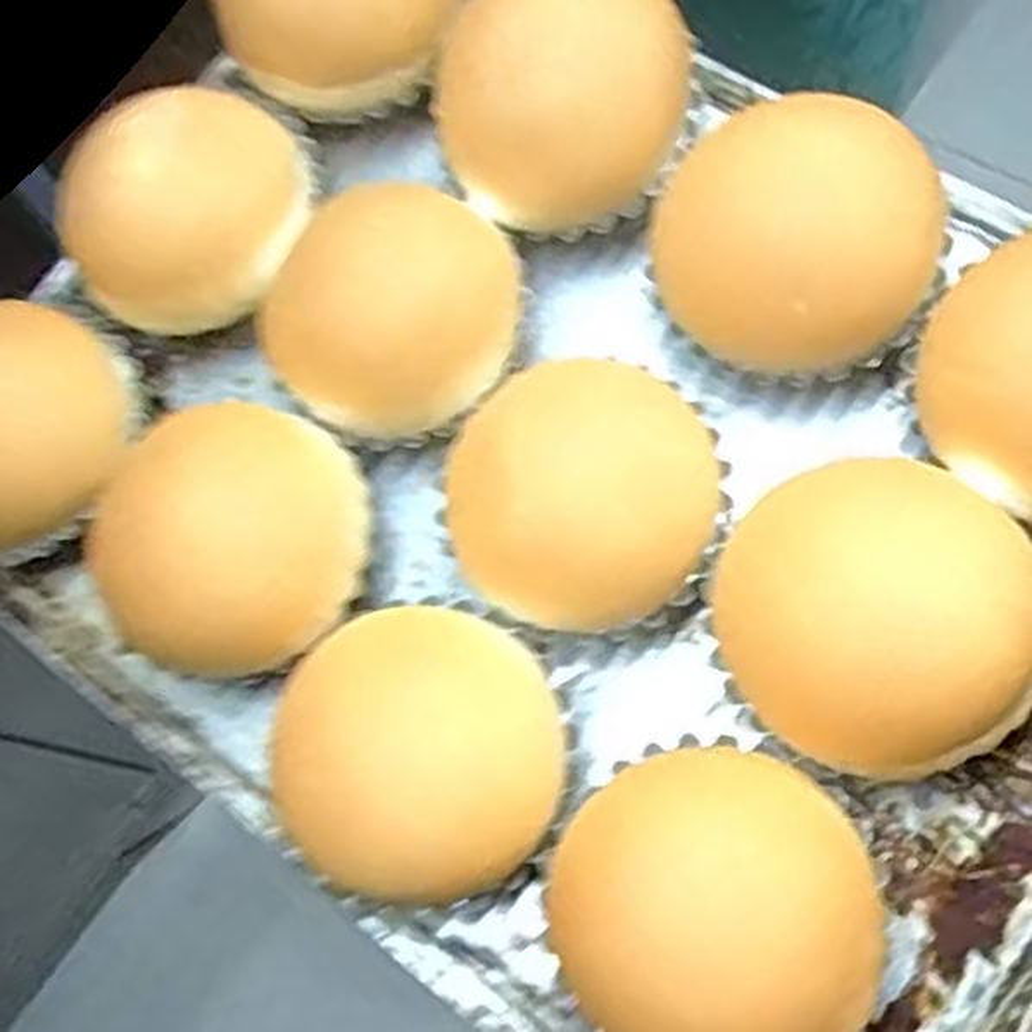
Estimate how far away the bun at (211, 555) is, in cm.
36.8
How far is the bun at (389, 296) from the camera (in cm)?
38.1
